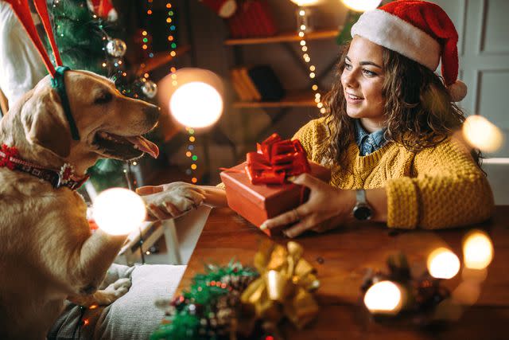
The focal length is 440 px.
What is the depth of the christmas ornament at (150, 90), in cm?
220.4
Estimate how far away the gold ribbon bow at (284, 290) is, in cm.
76.0
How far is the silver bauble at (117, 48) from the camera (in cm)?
198.4
